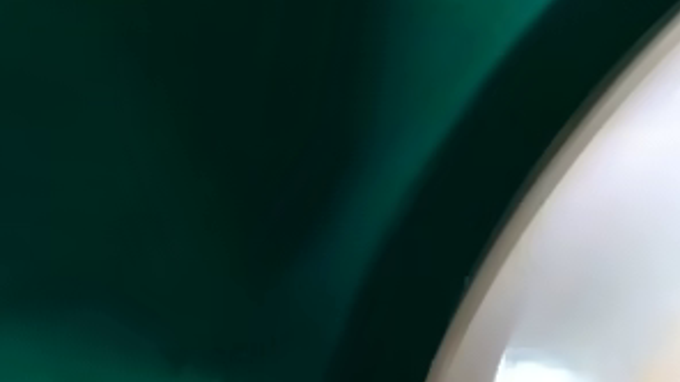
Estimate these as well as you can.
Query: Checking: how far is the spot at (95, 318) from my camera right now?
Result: 9.1 cm
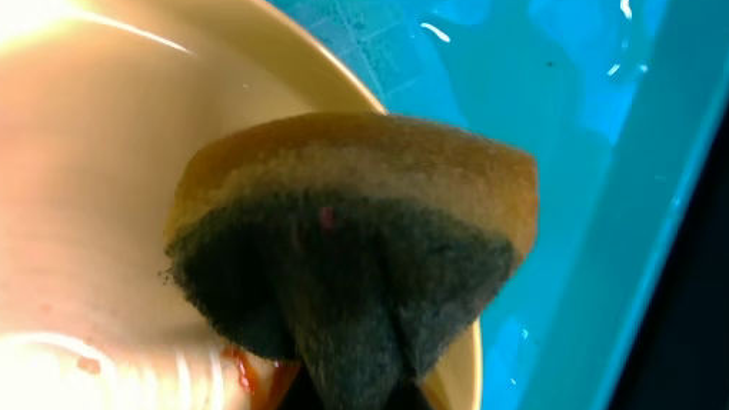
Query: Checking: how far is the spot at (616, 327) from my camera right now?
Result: 12.8 cm
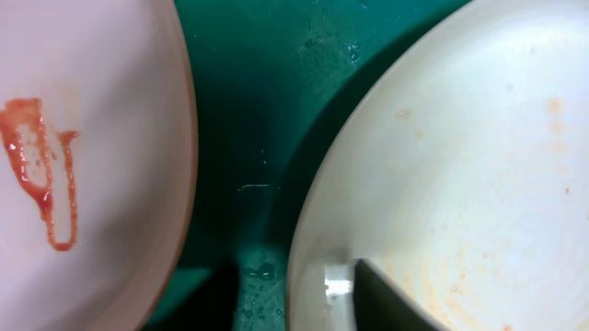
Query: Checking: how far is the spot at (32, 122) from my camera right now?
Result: 8.3 cm
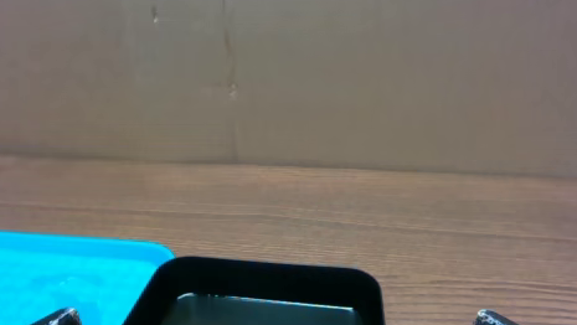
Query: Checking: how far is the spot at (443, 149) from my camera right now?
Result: 60.6 cm
